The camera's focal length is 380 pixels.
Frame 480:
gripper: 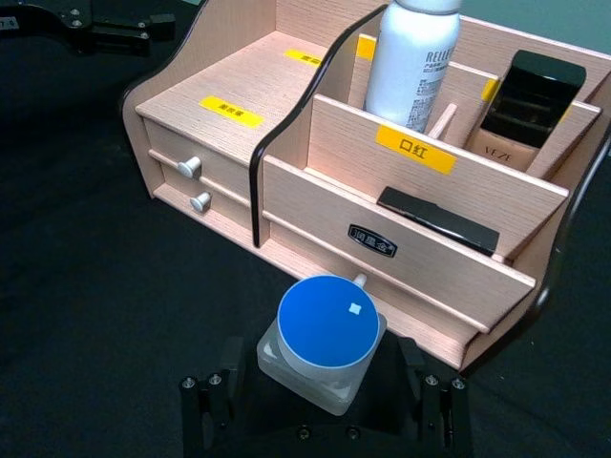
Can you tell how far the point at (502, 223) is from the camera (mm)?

It's about 227 millimetres away.

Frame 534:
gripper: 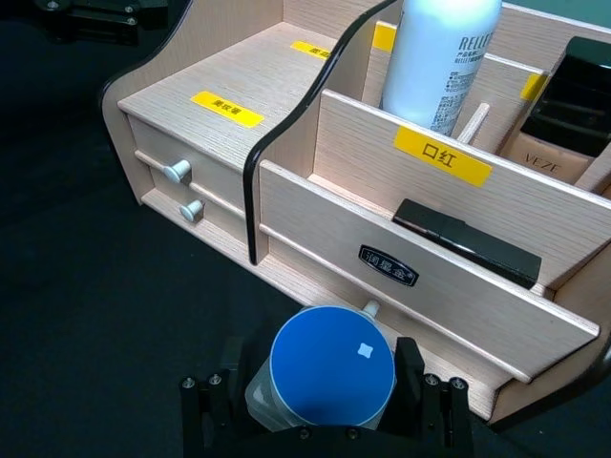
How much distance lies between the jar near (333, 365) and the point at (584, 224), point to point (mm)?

About 130 millimetres, straight-line.

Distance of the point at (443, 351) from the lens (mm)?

The depth is 207 millimetres.

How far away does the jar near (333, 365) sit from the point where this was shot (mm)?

160 millimetres or so.

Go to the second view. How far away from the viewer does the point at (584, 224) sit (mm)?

About 169 millimetres.

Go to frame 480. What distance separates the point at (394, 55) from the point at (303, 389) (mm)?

The distance is about 191 millimetres.

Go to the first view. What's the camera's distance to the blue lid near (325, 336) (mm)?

Close to 191 millimetres.

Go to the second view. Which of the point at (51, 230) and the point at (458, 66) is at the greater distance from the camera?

The point at (51, 230), by depth.

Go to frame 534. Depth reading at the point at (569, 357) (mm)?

Around 148 millimetres.

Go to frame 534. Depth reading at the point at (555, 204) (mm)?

Somewhere near 172 millimetres.

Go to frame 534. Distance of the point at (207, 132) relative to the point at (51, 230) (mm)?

About 145 millimetres.

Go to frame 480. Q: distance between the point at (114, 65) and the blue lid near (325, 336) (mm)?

It comes to 444 millimetres.

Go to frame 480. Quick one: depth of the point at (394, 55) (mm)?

It's roughly 208 millimetres from the lens.

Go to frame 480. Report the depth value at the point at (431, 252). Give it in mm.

I'd say 198 millimetres.

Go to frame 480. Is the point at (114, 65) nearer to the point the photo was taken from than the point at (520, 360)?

No.

